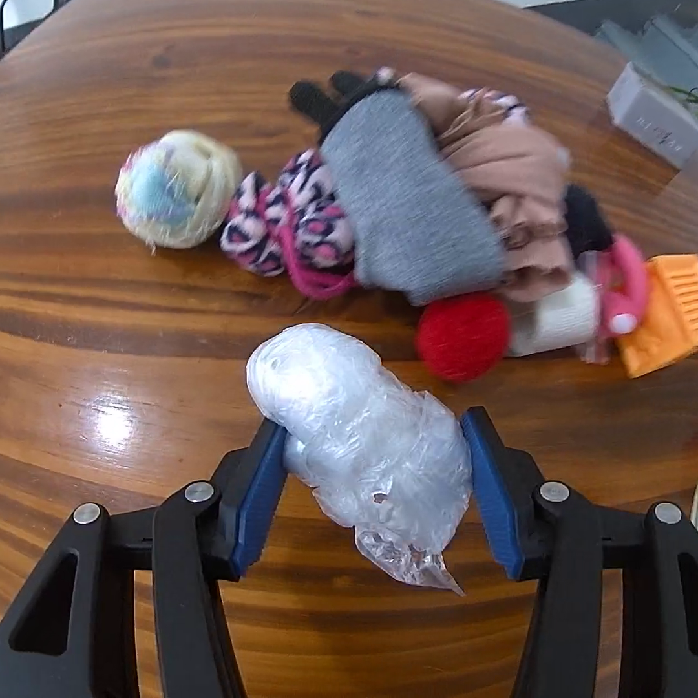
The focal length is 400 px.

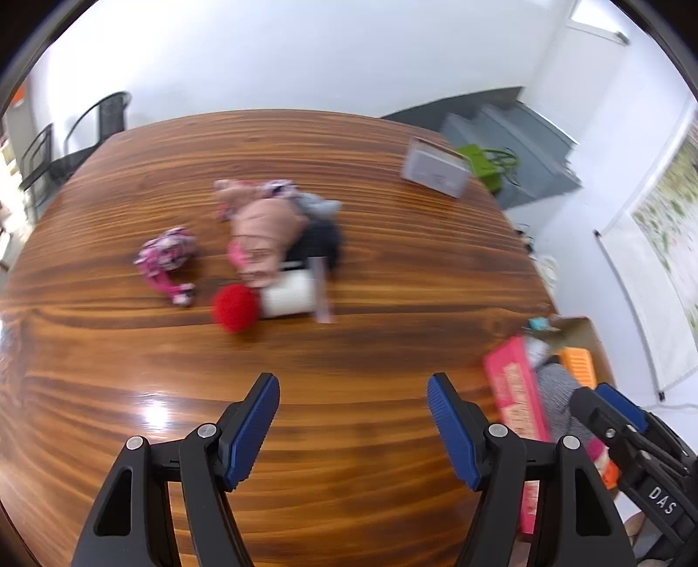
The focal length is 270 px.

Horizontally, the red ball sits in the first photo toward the right.
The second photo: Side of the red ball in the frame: left.
